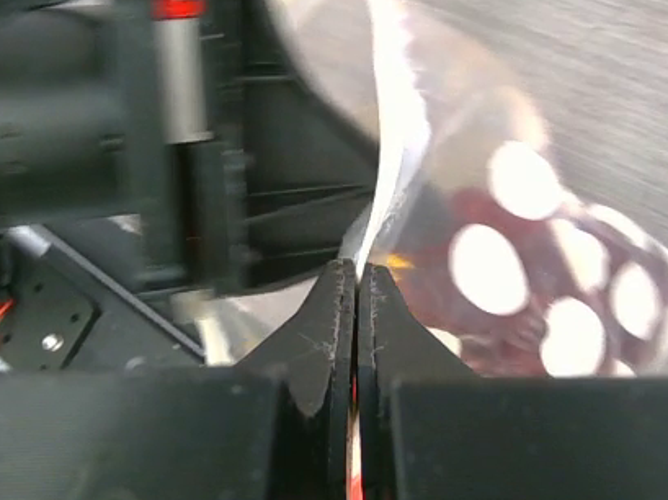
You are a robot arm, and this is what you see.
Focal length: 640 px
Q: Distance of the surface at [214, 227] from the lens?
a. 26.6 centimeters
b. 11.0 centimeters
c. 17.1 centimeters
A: c. 17.1 centimeters
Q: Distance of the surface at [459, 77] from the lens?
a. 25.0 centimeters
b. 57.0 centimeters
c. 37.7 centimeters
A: c. 37.7 centimeters
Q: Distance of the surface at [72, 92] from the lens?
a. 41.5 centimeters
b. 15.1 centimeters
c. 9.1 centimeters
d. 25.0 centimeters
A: b. 15.1 centimeters
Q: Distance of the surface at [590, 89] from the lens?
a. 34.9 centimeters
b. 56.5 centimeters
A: a. 34.9 centimeters
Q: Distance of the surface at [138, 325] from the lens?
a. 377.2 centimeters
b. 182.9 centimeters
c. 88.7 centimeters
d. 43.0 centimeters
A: d. 43.0 centimeters
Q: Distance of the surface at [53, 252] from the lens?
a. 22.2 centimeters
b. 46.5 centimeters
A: b. 46.5 centimeters
